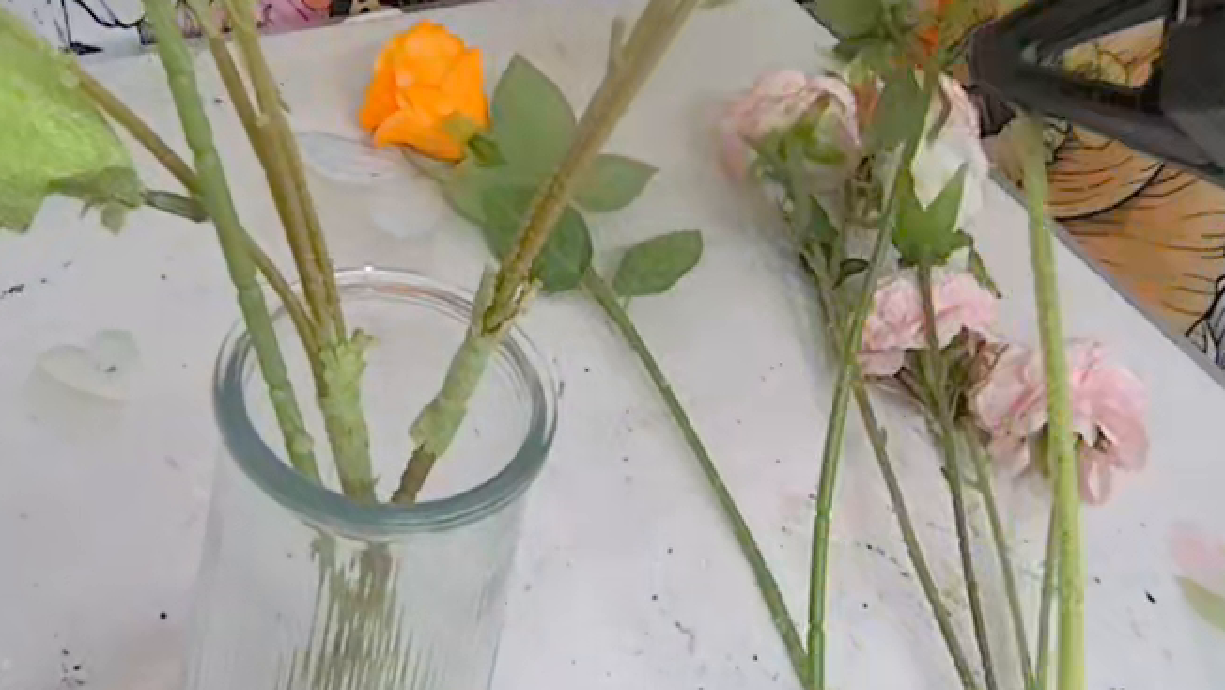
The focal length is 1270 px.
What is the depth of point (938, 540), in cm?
55.5
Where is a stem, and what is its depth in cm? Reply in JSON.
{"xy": [600, 290], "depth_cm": 59.0}
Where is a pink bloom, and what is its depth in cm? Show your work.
Location: (964, 305)
Edge pixels: (858, 338), (991, 289)
Apparent size = √((991 − 858)² + (338 − 289)²) = 142 px
True size ≈ 6.8 cm
Depth = focal length × true size / apparent size = 1270 × 6.8 / 142 = 60.8 cm
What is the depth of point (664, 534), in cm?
51.1
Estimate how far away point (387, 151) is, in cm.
62.0
